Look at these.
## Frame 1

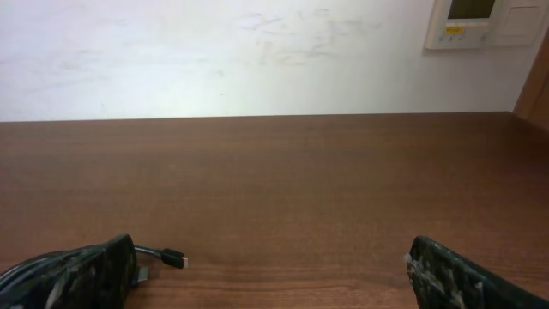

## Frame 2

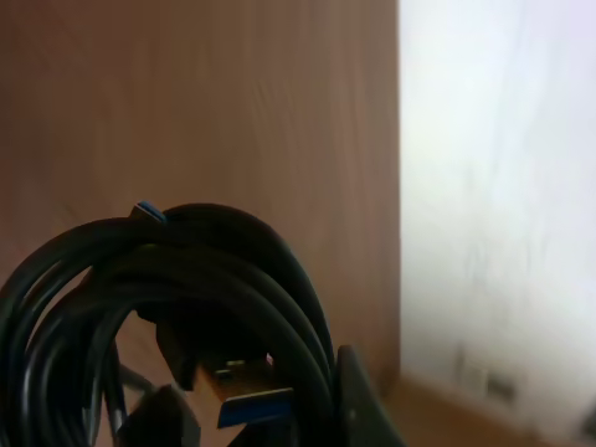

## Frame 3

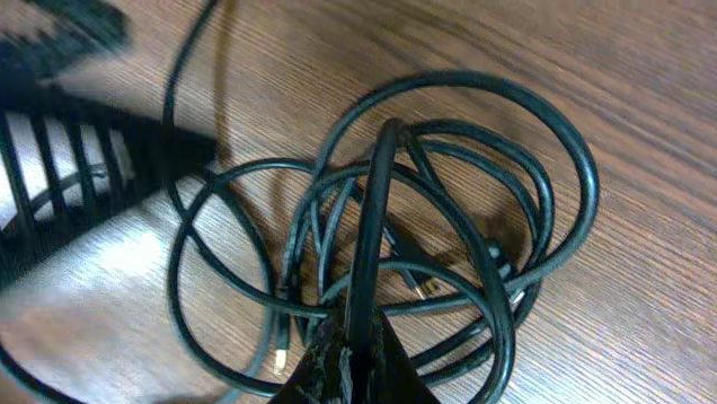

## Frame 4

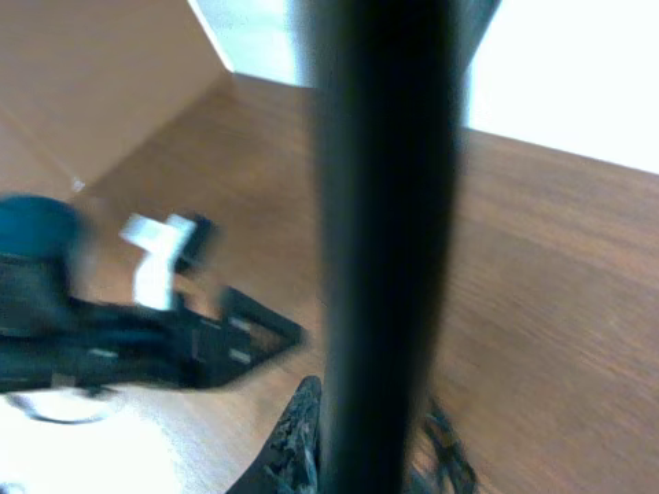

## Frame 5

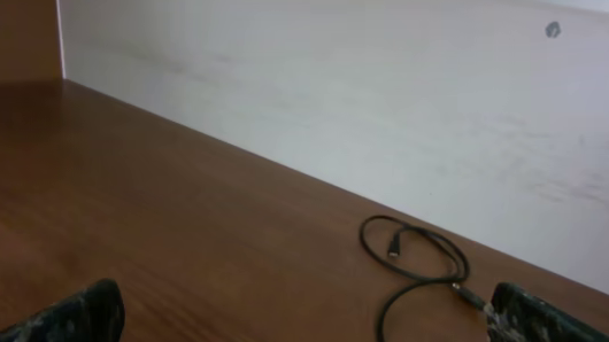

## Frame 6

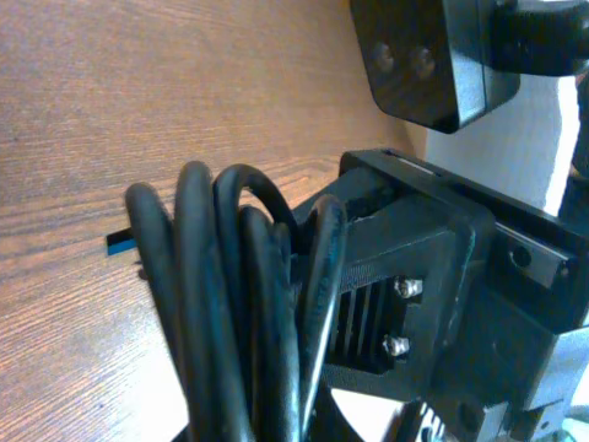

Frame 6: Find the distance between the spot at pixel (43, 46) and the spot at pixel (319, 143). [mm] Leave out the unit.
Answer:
329
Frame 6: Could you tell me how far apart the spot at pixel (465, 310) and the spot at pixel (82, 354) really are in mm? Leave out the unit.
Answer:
198
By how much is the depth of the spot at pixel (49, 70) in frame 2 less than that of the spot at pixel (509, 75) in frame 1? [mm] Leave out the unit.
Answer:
408
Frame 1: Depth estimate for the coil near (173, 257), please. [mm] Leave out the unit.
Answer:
287
